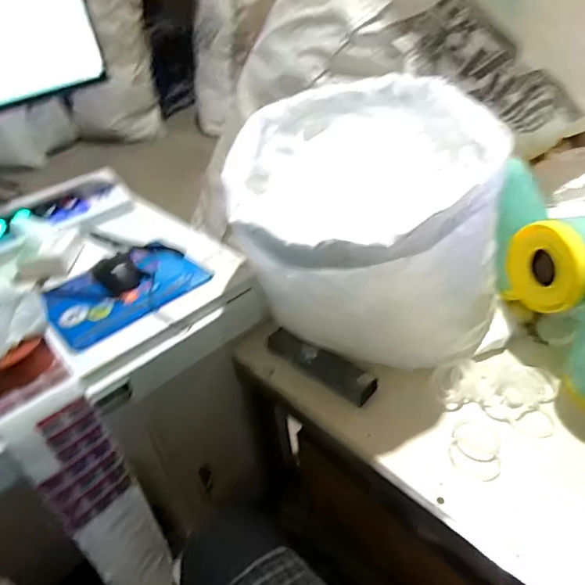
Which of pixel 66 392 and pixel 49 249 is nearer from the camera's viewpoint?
pixel 66 392

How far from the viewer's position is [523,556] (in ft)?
1.675

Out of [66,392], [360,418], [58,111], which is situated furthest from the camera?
[58,111]

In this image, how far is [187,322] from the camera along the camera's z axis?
28.09 inches

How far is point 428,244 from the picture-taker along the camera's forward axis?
0.494 metres

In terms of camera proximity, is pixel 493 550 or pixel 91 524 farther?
pixel 91 524

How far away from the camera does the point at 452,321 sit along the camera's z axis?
0.644m

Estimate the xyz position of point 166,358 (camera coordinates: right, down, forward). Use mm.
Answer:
(-190, 99, 689)

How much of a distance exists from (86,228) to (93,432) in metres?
0.429

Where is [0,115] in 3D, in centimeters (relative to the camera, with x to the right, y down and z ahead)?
(-123.4, -74.8, 193.4)

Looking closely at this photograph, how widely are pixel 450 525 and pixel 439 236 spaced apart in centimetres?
34.6

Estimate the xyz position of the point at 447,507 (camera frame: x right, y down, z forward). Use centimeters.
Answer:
(19.0, 26.3, 56.0)

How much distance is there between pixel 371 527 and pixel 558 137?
2.978ft

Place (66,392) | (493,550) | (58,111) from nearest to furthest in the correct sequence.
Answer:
(493,550) → (66,392) → (58,111)

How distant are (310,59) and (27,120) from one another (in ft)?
5.869

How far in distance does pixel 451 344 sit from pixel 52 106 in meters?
2.318

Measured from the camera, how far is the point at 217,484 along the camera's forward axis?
0.899 meters

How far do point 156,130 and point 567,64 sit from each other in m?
2.324

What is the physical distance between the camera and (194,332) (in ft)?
2.351

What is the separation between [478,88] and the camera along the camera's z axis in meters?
0.847

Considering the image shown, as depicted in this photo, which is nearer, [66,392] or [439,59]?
[66,392]

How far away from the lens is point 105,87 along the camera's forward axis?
2.502m

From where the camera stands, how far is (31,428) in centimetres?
57.5
